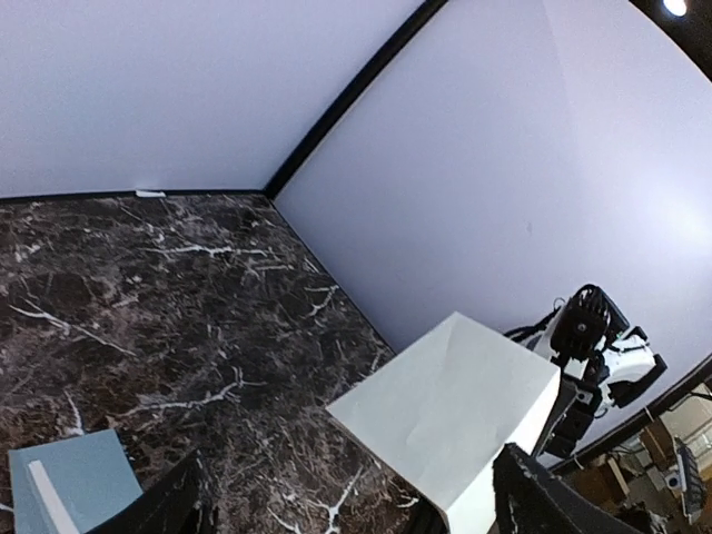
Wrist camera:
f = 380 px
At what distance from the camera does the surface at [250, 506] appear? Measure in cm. Somewhere near 37.6 cm.
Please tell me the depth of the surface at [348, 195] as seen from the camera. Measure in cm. 90.6 cm.
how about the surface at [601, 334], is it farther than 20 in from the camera No
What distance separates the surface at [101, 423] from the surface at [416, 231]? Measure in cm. Best guess: 70.7 cm.
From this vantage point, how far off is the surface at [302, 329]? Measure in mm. Maybe 672 mm.
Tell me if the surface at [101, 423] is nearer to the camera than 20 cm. No
